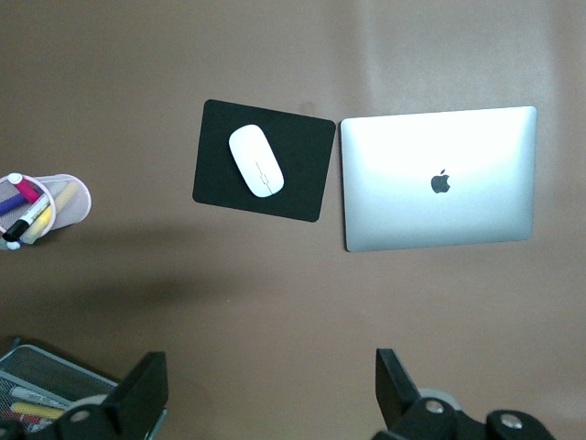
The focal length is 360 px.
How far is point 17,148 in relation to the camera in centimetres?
55.7

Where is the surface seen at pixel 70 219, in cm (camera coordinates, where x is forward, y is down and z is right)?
(54.2, -0.7, -34.8)

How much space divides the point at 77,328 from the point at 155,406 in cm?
58.4

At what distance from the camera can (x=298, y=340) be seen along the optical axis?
24.13 inches

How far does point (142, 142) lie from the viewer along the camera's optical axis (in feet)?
1.823

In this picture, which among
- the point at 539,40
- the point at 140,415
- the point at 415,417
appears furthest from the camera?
the point at 539,40

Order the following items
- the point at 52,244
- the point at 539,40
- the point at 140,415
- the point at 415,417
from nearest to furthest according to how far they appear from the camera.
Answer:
the point at 415,417, the point at 140,415, the point at 539,40, the point at 52,244

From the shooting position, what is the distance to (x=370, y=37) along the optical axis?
52.8 centimetres

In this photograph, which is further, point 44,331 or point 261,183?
point 44,331

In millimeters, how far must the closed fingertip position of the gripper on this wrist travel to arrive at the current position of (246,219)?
424

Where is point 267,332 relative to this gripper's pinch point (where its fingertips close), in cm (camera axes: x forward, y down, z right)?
(44.6, 12.4, -3.8)

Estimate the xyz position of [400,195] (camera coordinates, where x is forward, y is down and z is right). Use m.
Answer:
(0.564, -0.045, 0.166)

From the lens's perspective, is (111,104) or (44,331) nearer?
(111,104)

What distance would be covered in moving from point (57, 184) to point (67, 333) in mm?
268

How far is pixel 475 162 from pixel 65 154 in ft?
2.130

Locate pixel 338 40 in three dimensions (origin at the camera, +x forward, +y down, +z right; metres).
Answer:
(0.529, -0.275, 0.064)

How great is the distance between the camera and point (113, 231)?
0.581 meters

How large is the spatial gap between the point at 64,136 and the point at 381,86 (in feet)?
1.642

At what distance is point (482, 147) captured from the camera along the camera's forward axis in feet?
1.809

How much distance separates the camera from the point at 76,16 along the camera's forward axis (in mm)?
524

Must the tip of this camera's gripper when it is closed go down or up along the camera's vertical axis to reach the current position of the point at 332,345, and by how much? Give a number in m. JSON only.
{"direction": "down", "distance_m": 0.148}

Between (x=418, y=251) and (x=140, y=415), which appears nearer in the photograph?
(x=140, y=415)

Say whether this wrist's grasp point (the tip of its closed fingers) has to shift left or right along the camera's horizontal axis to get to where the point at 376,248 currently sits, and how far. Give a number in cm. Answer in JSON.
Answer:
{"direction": "right", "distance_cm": 14.2}

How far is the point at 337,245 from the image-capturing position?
1.914 feet

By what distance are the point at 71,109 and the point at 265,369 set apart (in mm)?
531

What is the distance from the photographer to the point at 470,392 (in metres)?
0.629

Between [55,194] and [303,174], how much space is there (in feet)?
1.193
